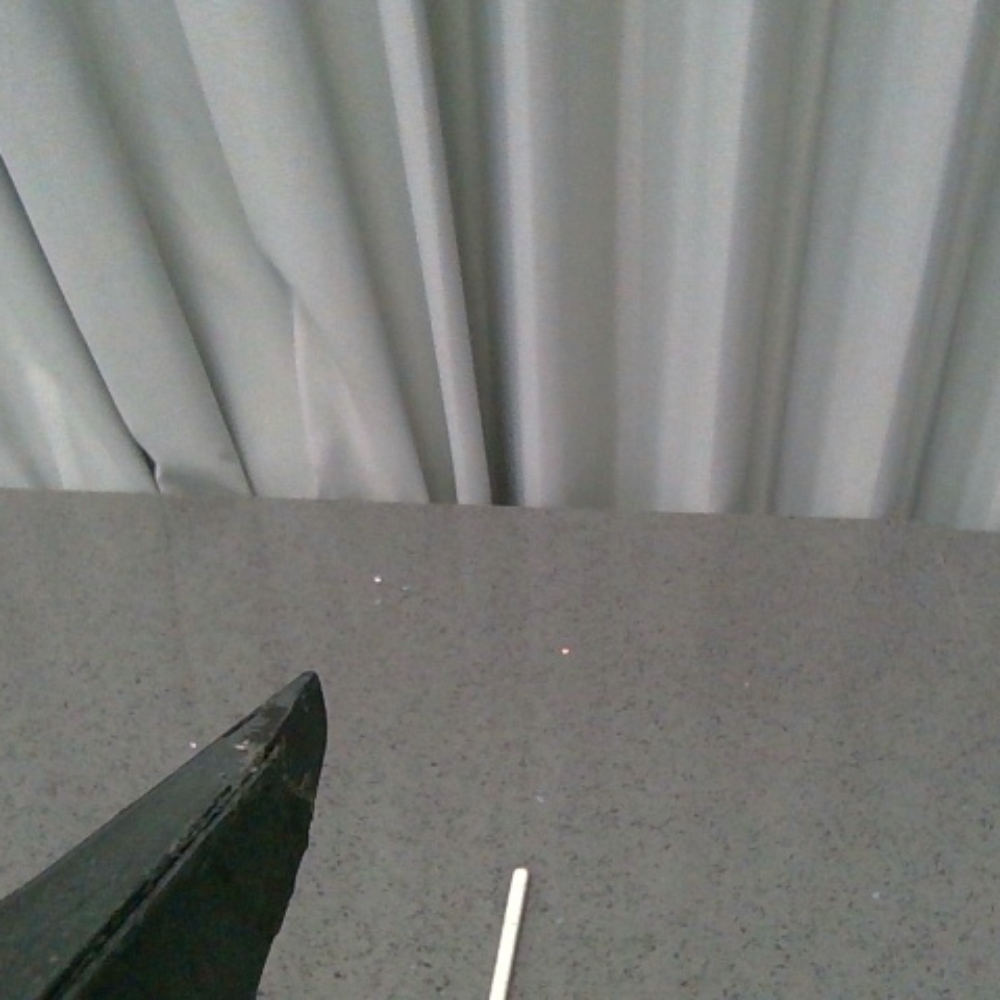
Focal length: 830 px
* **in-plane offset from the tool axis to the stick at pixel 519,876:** left by 3.8 centimetres, down by 27.9 centimetres
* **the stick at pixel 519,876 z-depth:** 39.4 centimetres
